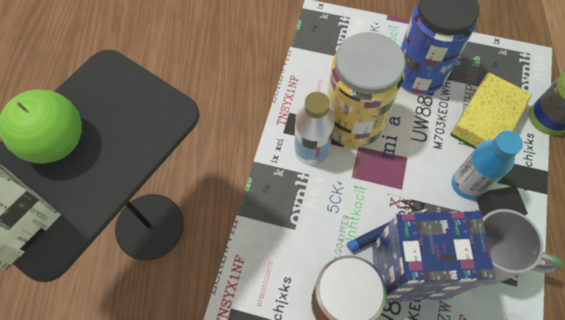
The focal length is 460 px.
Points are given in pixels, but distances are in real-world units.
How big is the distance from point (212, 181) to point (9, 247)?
32.2cm

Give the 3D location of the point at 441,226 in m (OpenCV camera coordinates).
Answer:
(0.161, 0.067, 0.469)

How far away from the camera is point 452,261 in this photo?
0.46m

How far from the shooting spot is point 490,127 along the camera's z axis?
2.114 ft

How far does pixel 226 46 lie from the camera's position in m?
0.75

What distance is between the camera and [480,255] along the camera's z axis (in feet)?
1.50

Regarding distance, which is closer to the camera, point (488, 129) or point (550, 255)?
point (550, 255)

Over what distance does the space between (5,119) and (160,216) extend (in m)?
0.29

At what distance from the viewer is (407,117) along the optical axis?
0.69m

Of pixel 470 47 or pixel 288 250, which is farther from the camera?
pixel 470 47

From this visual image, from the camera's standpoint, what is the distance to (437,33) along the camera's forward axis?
23.00 inches

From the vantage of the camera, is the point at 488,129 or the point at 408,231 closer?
the point at 408,231

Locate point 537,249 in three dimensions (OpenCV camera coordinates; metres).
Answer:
(0.294, 0.103, 0.534)

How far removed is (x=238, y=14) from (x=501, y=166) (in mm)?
476

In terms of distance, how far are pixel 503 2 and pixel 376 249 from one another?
50.0cm

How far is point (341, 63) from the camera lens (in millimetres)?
546

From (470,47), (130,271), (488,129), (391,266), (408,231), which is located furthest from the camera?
(470,47)

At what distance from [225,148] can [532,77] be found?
486mm

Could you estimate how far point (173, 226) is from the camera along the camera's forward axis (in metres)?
0.62

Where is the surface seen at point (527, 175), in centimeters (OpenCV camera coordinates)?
(34.5, 2.2, 65.2)

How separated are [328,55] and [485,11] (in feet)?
0.92

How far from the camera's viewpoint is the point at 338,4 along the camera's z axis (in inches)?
30.87

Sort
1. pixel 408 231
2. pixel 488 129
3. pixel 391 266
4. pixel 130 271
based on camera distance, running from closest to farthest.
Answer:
pixel 408 231, pixel 391 266, pixel 130 271, pixel 488 129
